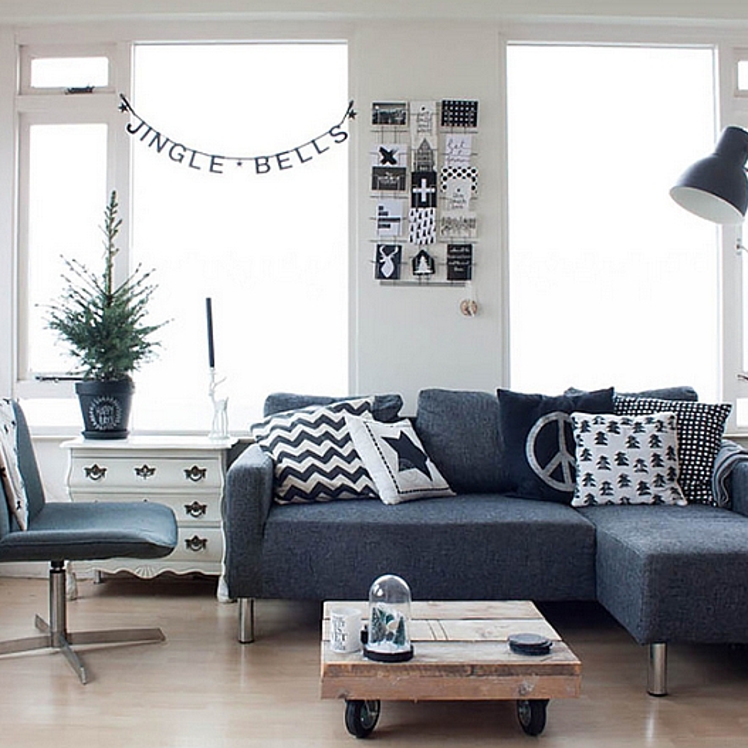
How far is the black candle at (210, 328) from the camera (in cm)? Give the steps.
Edge pixels: (208, 296), (212, 369)
True size ≈ 31.3 cm
Apparent size = √((212 − 208)² + (369 − 296)²) = 73 px
Focal length ≈ 880 px
Depth = focal length × true size ÷ apparent size = 880 × 31.3 ÷ 73 = 377.3 cm
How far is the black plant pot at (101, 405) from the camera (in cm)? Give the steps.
Edge pixels: (104, 379), (104, 440)
True size ≈ 25.1 cm
Apparent size = 440 − 379 = 61 px
Depth = focal length × true size ÷ apparent size = 880 × 25.1 ÷ 61 = 362.1 cm
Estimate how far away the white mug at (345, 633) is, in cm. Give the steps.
Edge pixels: (345, 606), (345, 653)
True size ≈ 12.2 cm
Apparent size = 653 − 606 = 47 px
Depth = focal length × true size ÷ apparent size = 880 × 12.2 ÷ 47 = 228.4 cm
